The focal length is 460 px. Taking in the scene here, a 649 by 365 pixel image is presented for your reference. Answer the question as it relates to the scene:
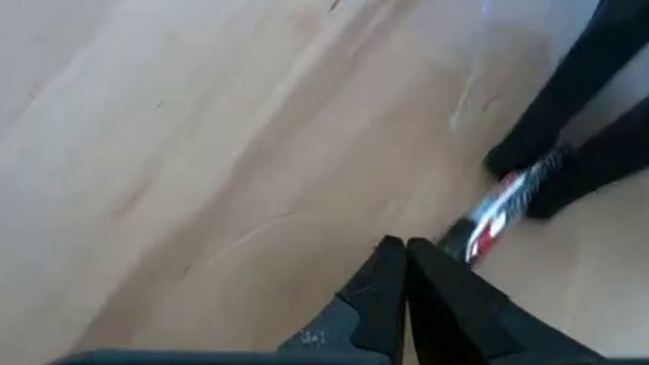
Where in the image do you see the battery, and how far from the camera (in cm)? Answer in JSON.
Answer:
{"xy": [499, 208], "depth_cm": 9.6}

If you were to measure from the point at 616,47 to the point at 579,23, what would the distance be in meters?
0.024

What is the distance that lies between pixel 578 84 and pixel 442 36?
1.30 inches

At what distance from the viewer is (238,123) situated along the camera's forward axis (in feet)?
0.349

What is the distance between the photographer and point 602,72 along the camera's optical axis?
3.86 inches

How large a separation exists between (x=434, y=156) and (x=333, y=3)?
0.148ft

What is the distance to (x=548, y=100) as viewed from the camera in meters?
0.104

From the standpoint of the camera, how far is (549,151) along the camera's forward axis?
105mm

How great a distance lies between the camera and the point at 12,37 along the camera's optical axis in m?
0.104

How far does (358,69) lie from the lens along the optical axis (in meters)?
0.109

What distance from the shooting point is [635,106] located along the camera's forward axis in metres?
0.102

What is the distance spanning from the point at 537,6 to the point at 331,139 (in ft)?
0.215

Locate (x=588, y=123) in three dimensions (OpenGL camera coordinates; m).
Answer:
(0.065, 0.015, -0.110)

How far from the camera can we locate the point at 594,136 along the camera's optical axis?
105mm

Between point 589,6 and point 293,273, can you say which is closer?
point 293,273

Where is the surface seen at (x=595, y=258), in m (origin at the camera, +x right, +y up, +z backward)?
(0.060, -0.017, -0.099)
